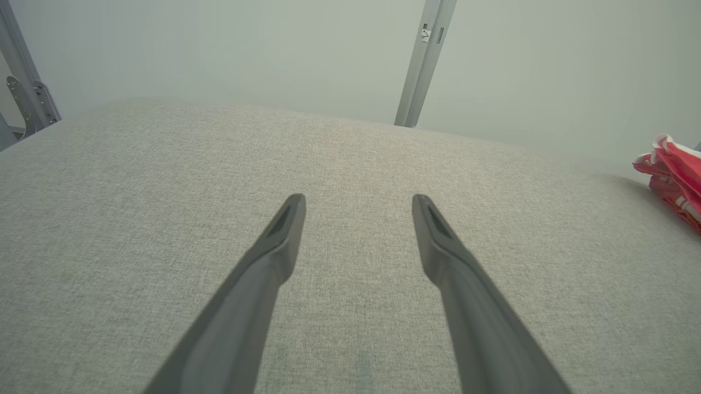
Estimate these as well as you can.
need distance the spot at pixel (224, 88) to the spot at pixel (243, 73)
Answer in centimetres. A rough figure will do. 7 centimetres
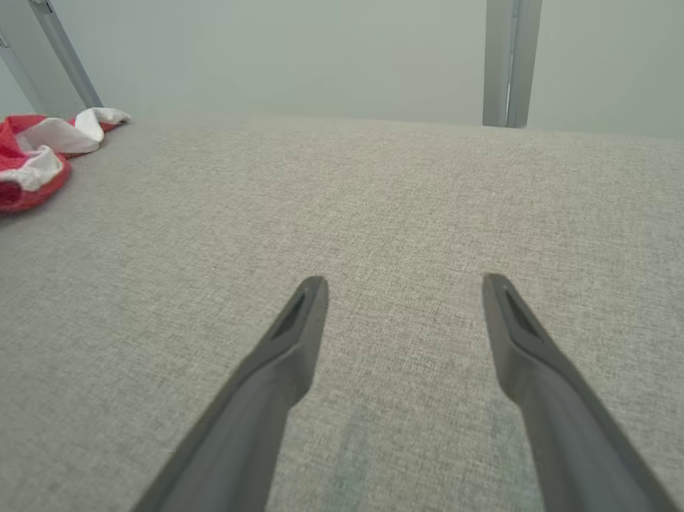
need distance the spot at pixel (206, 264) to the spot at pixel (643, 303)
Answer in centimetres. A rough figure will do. 20 centimetres
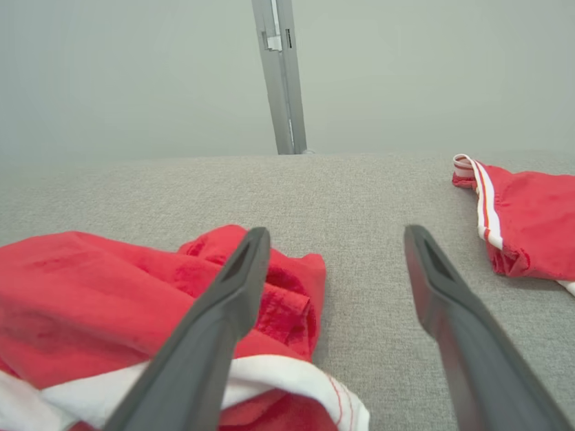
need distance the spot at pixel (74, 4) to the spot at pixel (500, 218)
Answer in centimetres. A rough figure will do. 78 centimetres
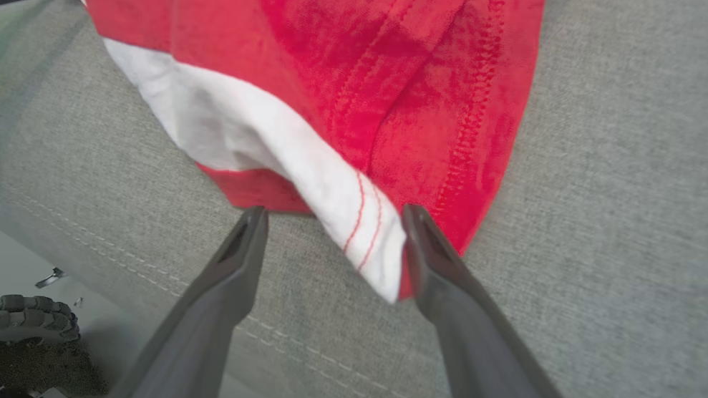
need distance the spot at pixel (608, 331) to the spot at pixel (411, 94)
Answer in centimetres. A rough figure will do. 9 centimetres
